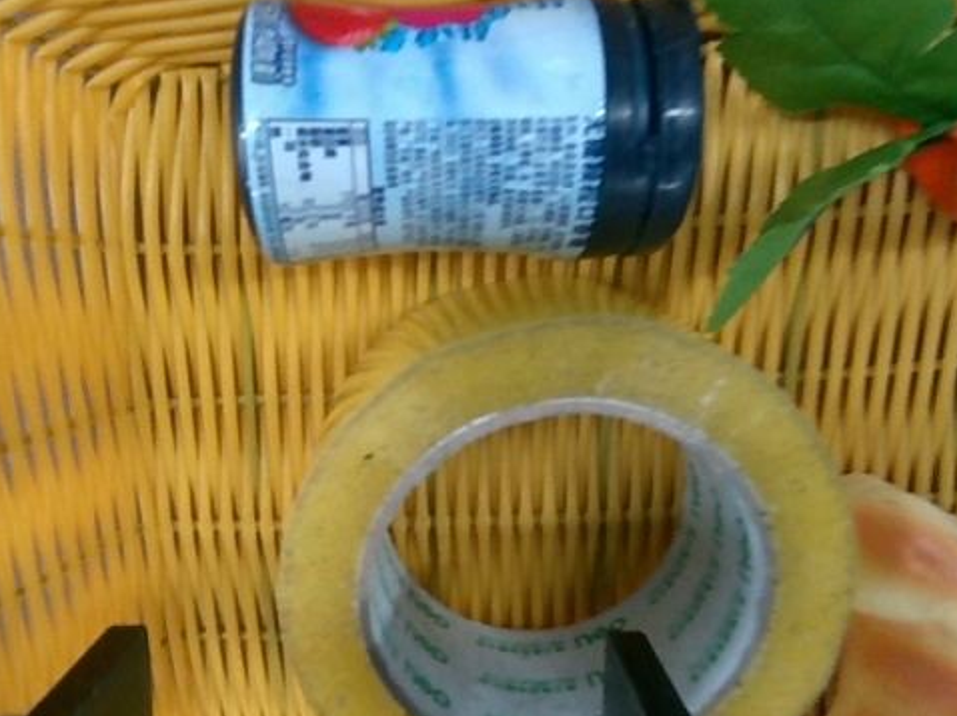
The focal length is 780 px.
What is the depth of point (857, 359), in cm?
18.8
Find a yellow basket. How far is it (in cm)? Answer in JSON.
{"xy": [29, 283], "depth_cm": 16.3}
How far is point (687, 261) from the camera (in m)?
0.183
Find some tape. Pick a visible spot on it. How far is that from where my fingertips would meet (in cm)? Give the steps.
Where the fingertips would meet: pixel (384, 649), depth: about 16.4 cm
Tape: pixel (563, 355), depth: about 13.6 cm
Ahead = object depth - fingertip depth = 13.6 - 16.4 = -2.8 cm
Right of the fingertips: about 3.3 cm
Down from the fingertips: about -6.2 cm
Distance = sqrt(ahead^2 + right^2 + down^2) = sqrt((-2.8)^2 + 3.3^2 + (-6.2)^2) = 7.6 cm
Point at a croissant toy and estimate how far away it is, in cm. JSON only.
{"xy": [933, 627], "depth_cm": 17.2}
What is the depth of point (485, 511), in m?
0.199
